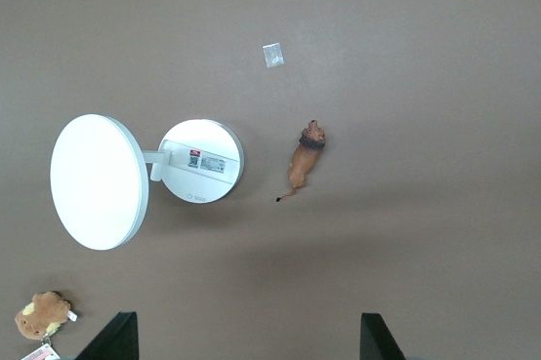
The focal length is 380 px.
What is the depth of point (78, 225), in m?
0.345
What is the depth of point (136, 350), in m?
0.149
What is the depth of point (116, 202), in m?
0.323
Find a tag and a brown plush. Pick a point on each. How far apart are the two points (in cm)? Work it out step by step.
Tag: pixel (44, 354), depth ≈ 62.6 cm
Brown plush: pixel (42, 316), depth ≈ 58.7 cm
Gap across the image ≈ 8.1 cm
Depth gap = 62.6 - 58.7 = 3.9 cm
Straight-line distance = √(gap across the image² + depth gap²) = √(8.1² + 3.9²) = 9.0 cm
